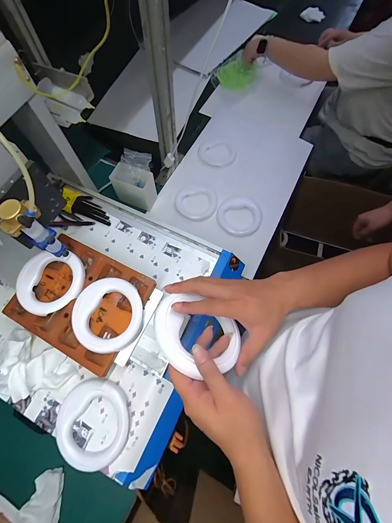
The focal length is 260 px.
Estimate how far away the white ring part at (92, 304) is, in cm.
48.9
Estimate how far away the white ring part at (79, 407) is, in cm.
46.4
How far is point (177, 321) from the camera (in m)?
0.360
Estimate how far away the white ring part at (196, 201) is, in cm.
82.5
